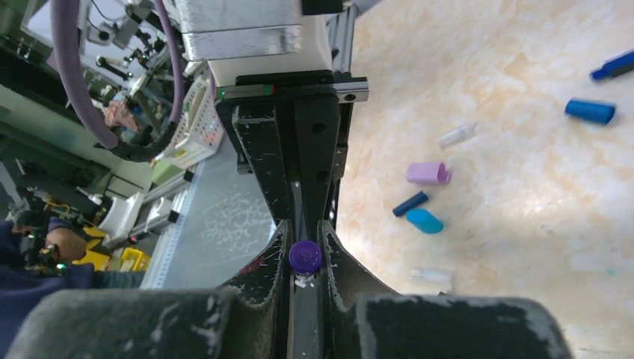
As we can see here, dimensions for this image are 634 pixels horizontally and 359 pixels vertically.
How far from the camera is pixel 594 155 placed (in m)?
0.261

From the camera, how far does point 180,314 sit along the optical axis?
0.106 feet

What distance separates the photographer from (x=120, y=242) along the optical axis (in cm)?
94.8

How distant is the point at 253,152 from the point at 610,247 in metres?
0.258

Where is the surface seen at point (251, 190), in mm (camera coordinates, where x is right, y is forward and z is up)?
(-125, 615, -16)

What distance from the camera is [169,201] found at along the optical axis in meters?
0.888

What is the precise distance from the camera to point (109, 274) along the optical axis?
1.052 m

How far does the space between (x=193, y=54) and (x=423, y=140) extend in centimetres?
33.1

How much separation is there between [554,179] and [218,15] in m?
0.294

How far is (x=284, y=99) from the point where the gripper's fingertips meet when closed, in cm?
6.2

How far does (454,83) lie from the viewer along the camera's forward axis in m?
0.400

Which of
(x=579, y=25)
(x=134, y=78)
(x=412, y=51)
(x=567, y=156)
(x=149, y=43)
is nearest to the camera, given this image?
(x=567, y=156)

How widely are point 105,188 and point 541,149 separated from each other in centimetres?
513.8

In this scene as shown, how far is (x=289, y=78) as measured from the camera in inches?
6.34

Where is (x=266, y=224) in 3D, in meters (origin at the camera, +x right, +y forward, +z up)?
(-0.083, 0.530, -0.069)

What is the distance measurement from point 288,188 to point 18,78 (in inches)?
199.57

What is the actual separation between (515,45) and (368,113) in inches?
7.95

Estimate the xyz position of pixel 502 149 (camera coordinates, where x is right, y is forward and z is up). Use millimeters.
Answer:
(183, 318, 32)

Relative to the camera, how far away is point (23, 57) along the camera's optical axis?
3536 millimetres

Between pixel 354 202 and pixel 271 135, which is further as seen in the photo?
pixel 354 202

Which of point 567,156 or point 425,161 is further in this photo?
point 425,161

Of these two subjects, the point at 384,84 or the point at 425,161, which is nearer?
the point at 425,161

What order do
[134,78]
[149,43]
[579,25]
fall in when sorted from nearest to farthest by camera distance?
[579,25], [134,78], [149,43]

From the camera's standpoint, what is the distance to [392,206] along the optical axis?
37.9cm

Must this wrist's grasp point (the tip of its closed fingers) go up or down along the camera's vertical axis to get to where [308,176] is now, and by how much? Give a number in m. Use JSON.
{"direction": "up", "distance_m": 0.023}

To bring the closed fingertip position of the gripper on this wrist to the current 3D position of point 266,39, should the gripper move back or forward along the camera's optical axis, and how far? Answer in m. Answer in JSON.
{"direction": "back", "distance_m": 0.041}

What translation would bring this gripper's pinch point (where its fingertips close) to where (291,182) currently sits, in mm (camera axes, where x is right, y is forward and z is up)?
(-11, 47, 20)
